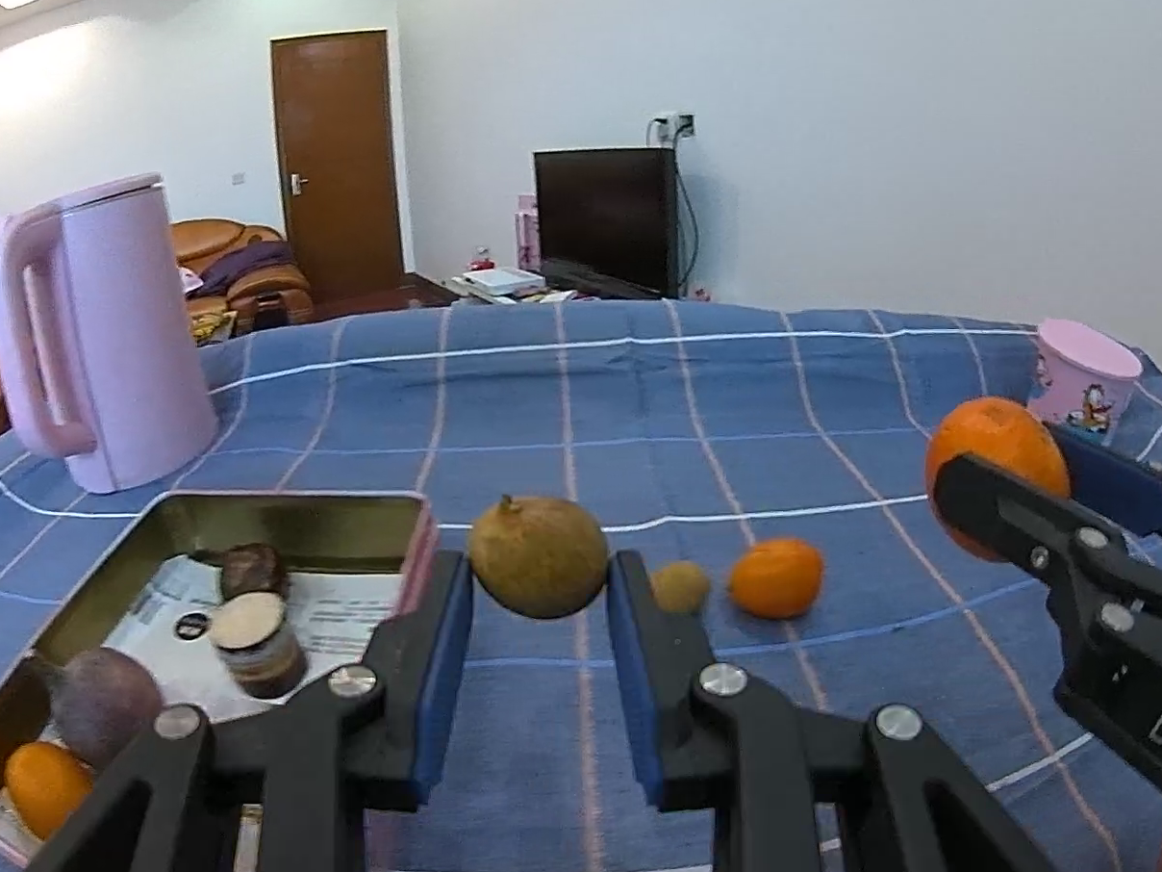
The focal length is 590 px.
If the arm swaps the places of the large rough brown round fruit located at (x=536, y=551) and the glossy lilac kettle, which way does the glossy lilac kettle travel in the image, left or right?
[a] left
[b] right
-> [b]
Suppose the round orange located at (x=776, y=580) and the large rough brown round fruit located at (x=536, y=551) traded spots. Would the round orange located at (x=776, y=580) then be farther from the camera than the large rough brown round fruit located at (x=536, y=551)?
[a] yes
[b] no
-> [b]
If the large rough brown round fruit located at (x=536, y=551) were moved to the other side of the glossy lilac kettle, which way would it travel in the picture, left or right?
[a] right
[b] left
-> [b]
